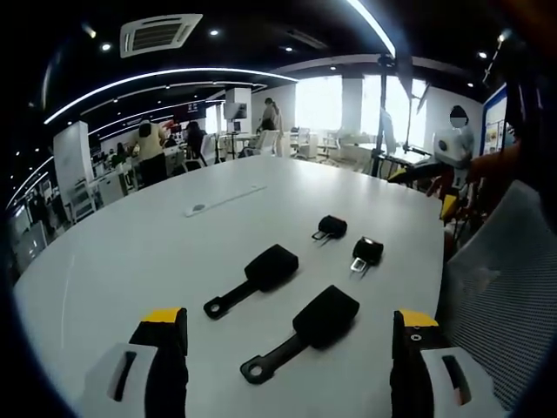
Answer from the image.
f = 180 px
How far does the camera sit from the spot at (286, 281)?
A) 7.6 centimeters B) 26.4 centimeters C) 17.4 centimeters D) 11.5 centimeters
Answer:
B
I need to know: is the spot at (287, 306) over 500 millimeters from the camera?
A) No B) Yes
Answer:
A
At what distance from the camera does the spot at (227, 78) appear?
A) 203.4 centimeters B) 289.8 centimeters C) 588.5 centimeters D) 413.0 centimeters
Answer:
D
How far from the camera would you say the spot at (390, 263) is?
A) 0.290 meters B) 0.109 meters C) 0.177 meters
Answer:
A
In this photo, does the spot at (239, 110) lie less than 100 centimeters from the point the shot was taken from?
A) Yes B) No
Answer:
B
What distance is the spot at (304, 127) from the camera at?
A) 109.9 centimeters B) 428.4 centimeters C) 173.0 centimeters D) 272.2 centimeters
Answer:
B
